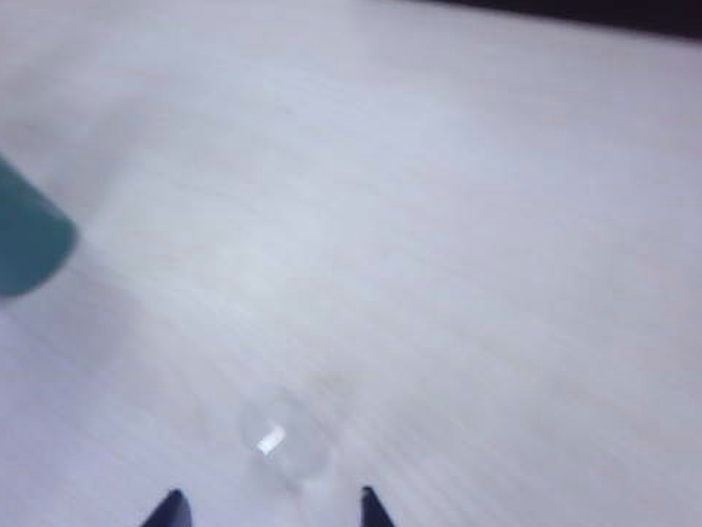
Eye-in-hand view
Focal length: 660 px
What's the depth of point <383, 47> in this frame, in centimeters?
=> 32.1 centimeters.
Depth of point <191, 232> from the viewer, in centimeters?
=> 29.0 centimeters.
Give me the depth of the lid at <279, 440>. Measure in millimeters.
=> 220 millimeters.
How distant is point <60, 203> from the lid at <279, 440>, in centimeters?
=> 18.8 centimeters.
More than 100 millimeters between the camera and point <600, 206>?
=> Yes.
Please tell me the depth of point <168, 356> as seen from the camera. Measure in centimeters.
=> 25.4 centimeters.
